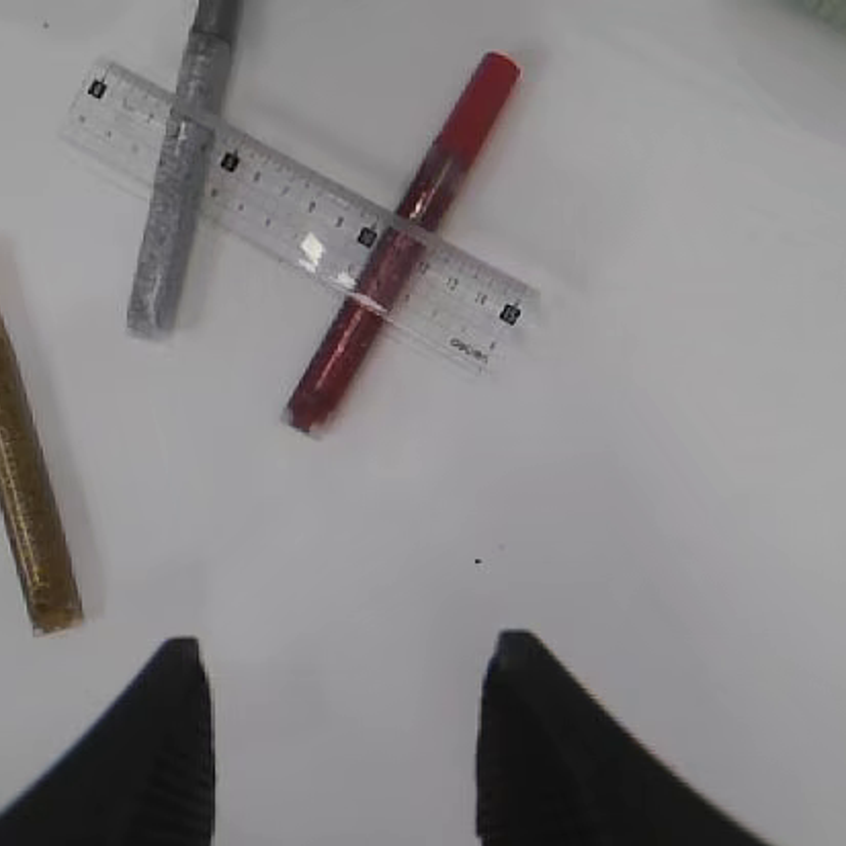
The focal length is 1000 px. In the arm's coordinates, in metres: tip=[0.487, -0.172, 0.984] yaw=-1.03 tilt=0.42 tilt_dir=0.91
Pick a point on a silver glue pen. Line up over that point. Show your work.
Silver glue pen: at (205, 66)
Where the gripper would land: (428, 511)
Gap right in the image: about -0.070 m
Gap up in the image: about 0.141 m
Image right, in the arm's axes = (cos(yaw), sin(yaw)) = (cos(-1.03), sin(-1.03)) = (0.515, -0.857)
Image up, in the arm's axes = (-sin(yaw), cos(yaw)) = (0.857, 0.515)
Move = gap right * image right + gap up * image up = -0.070 * (0.515, -0.857) + 0.141 * (0.857, 0.515) = (0.085, 0.133) m
Target = tip + move = (0.487, -0.172) + (0.085, 0.133) = (0.572, -0.039) m
Distance to move = sqrt(0.085^2 + 0.133^2) = 0.158 m
Lined up before the move (within 0.02 m)? 0.158 >= 0.02, so no
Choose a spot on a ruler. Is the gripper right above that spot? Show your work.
Ruler: at (459, 308)
Where the gripper would land: (428, 511)
Gap right in the image: about 0.010 m
Gap up in the image: about 0.063 m
Image right, in the arm's axes = (cos(yaw), sin(yaw)) = (cos(-1.03), sin(-1.03)) = (0.515, -0.857)
Image up, in the arm's axes = (-sin(yaw), cos(yaw)) = (0.857, 0.515)
Move = gap right * image right + gap up * image up = 0.010 * (0.515, -0.857) + 0.063 * (0.857, 0.515) = (0.059, 0.024) m
Target = tip + move = (0.487, -0.172) + (0.059, 0.024) = (0.546, -0.148) m
Distance to move = sqrt(0.059^2 + 0.024^2) = 0.064 m
Lined up (within 0.02 m)? 0.064 >= 0.02, so no
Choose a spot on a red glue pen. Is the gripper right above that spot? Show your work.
Red glue pen: at (437, 183)
Where the gripper would land: (428, 511)
Gap right in the image: about 0.003 m
Gap up in the image: about 0.102 m
Image right, in the arm's axes = (cos(yaw), sin(yaw)) = (cos(-1.03), sin(-1.03)) = (0.515, -0.857)
Image up, in the arm's axes = (-sin(yaw), cos(yaw)) = (0.857, 0.515)
Move = gap right * image right + gap up * image up = 0.003 * (0.515, -0.857) + 0.102 * (0.857, 0.515) = (0.089, 0.050) m
Target = tip + move = (0.487, -0.172) + (0.089, 0.050) = (0.576, -0.122) m
Distance to move = sqrt(0.089^2 + 0.050^2) = 0.102 m
Lined up (within 0.02 m)? 0.102 >= 0.02, so no
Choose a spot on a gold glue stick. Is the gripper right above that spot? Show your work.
Gold glue stick: at (37, 537)
Where the gripper would land: (428, 511)
Gap right in the image: about -0.125 m
Gap up in the image: about -0.008 m
Image right, in the arm's axes = (cos(yaw), sin(yaw)) = (cos(-1.03), sin(-1.03)) = (0.515, -0.857)
Image up, in the arm's axes = (-sin(yaw), cos(yaw)) = (0.857, 0.515)
Move = gap right * image right + gap up * image up = -0.125 * (0.515, -0.857) + (-0.008) * (0.857, 0.515) = (-0.071, 0.103) m
Target = tip + move = (0.487, -0.172) + (-0.071, 0.103) = (0.416, -0.069) m
Distance to move = sqrt((-0.071)^2 + 0.103^2) = 0.125 m
Lined up (within 0.02 m)? 0.125 >= 0.02, so no
